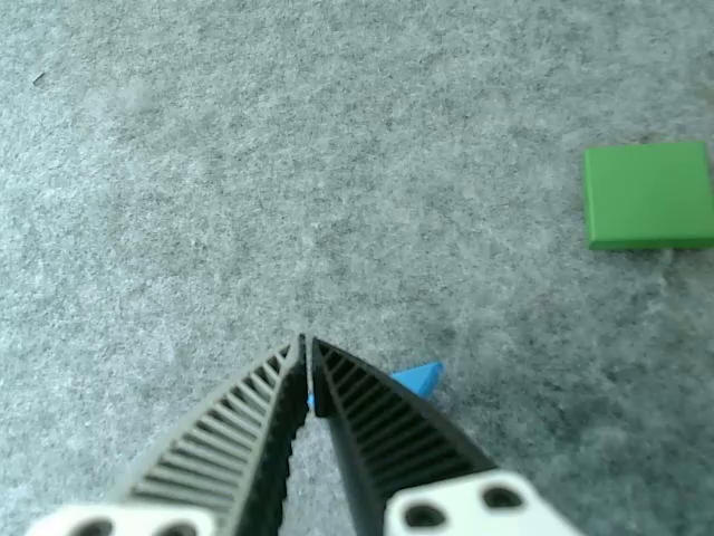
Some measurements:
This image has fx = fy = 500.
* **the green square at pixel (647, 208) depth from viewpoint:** 15.8 cm
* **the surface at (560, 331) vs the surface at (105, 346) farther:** the surface at (105, 346)
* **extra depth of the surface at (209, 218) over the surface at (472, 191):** 3.3 cm
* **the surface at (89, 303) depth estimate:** 22.2 cm
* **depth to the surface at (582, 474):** 14.9 cm
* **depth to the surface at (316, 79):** 22.7 cm
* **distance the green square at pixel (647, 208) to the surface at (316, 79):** 14.5 cm
